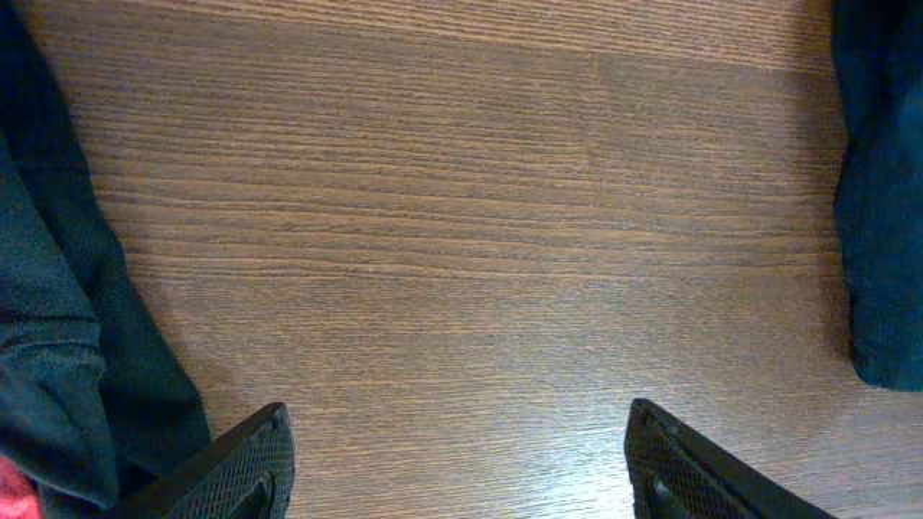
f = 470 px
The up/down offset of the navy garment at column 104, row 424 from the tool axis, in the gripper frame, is 5.4 cm down.
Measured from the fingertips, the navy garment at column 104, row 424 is 14.9 cm away.
